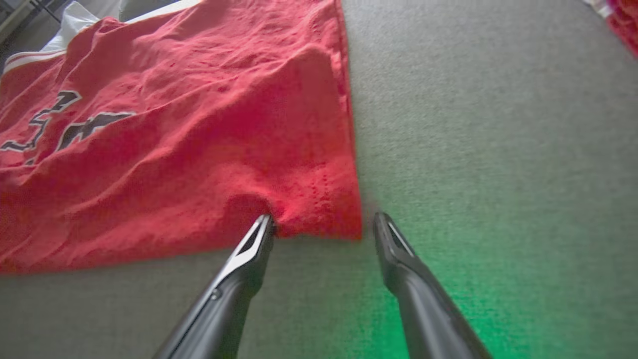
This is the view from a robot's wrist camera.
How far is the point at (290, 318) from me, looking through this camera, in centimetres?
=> Looks like 9.9 cm.
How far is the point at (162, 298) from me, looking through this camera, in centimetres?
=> Looks like 11.5 cm.
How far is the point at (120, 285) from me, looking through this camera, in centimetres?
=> Looks like 12.2 cm.
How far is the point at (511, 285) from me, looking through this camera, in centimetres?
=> Looks like 8.7 cm.
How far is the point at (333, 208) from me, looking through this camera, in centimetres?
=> Looks like 10.0 cm.
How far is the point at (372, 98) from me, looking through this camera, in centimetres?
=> Looks like 12.8 cm.
